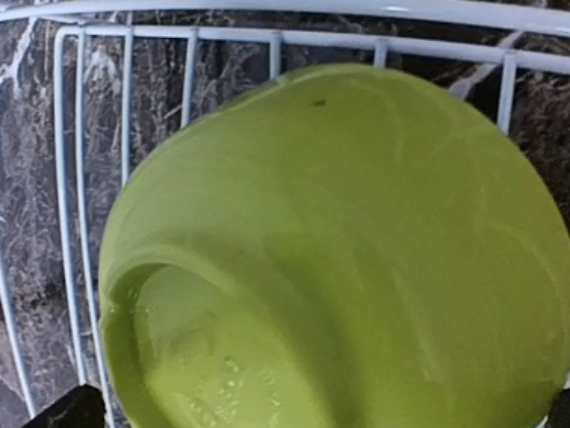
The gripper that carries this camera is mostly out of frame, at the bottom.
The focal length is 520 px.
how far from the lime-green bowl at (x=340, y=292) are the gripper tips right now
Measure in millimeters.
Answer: 40 millimeters.
